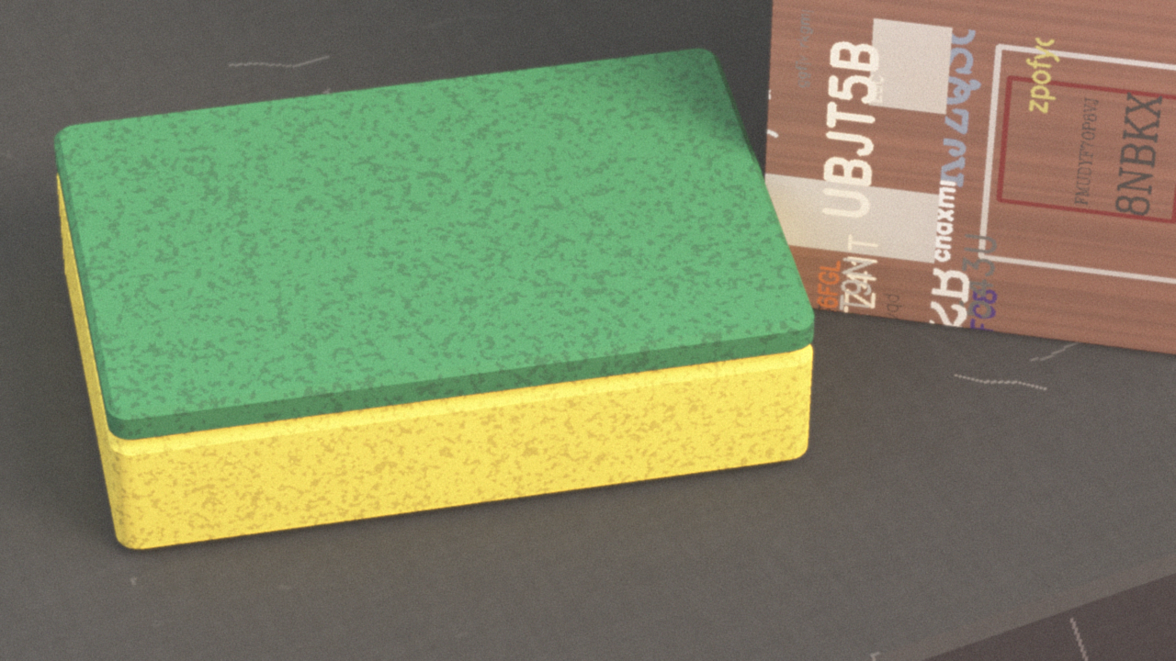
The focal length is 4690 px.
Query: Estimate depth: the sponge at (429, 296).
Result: roughly 69.2 centimetres
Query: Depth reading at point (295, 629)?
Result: roughly 68.1 centimetres
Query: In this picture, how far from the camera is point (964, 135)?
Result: roughly 70.5 centimetres
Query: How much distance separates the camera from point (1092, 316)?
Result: roughly 72.4 centimetres
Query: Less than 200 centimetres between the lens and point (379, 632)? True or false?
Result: true
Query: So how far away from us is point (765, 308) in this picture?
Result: roughly 69.1 centimetres
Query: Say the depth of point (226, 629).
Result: roughly 68.0 centimetres
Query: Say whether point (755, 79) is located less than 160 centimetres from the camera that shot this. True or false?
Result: true
